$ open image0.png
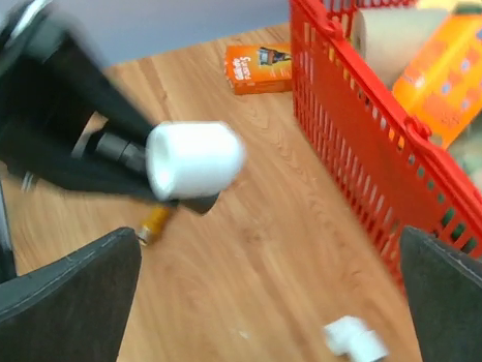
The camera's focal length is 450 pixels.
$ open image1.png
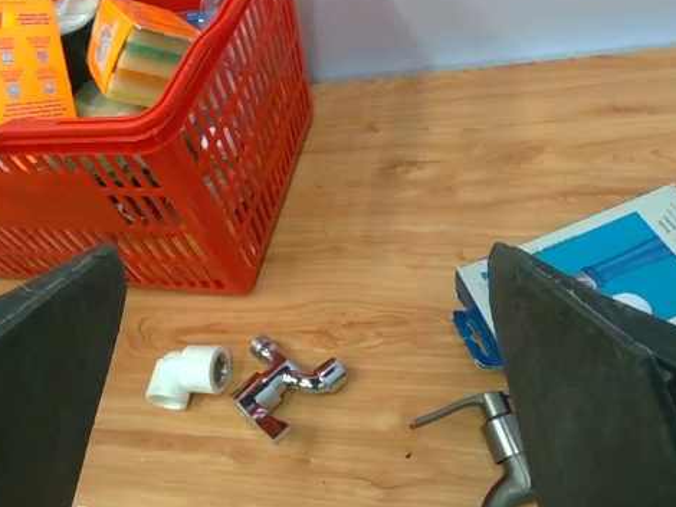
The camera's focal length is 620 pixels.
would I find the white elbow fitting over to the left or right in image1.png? Left
